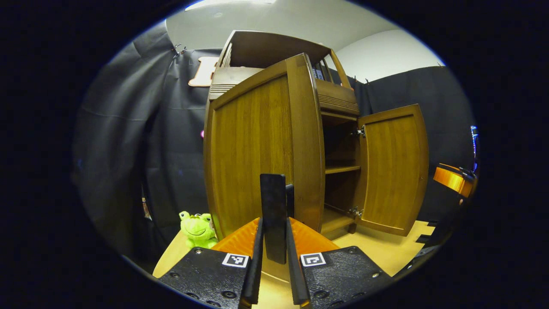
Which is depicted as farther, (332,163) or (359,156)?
(332,163)

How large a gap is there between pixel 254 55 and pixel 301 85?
0.707 meters

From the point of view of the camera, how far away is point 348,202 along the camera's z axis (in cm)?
48.8

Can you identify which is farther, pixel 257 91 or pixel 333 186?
pixel 333 186

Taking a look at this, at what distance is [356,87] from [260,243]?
1.211 m

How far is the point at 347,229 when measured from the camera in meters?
0.467

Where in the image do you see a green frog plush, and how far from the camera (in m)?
[197,229], 0.323 m

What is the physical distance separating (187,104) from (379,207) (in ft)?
3.279

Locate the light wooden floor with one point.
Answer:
[386,249]

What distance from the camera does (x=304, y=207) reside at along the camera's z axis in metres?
0.139

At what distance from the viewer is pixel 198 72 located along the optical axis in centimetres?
57.6

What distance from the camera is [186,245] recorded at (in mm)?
347

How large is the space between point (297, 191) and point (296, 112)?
10.1 centimetres

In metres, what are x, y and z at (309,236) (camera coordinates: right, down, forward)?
(0.028, 0.071, 0.089)

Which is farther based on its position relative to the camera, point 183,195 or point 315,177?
point 183,195

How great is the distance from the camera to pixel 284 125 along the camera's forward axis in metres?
0.161

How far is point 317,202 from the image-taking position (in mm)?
131

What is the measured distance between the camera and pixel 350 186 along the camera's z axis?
48.8cm

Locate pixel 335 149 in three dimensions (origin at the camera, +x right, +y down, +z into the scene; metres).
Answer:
(0.279, -0.036, 0.583)
